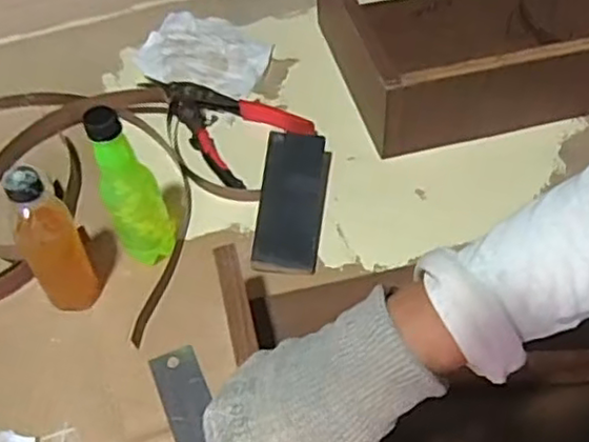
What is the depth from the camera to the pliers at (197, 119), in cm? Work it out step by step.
Edges: (147, 83), (316, 131)
True size parallel to the image plane ≈ 22.2 cm
Size in the image = √((316 − 147)² + (131 − 83)²) = 176 px
Focal length ≈ 700 px
Depth = focal length × true size / size in the image = 700 × 22.2 / 176 = 88.3 cm
